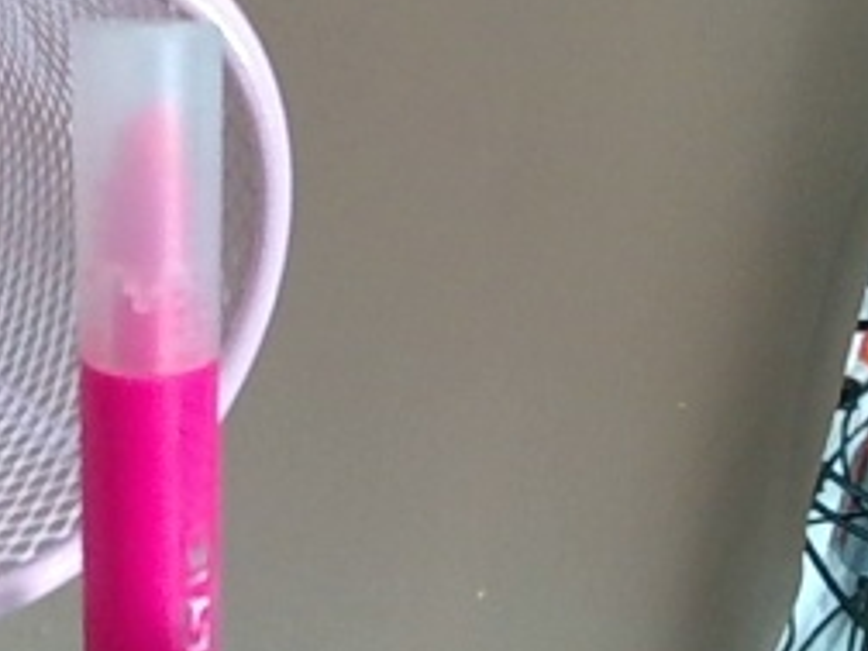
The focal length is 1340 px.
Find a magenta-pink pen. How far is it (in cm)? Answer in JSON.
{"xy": [146, 80], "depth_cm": 12.6}
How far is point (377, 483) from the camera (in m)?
0.412
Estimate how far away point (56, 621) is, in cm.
33.2
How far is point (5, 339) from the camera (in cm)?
21.1
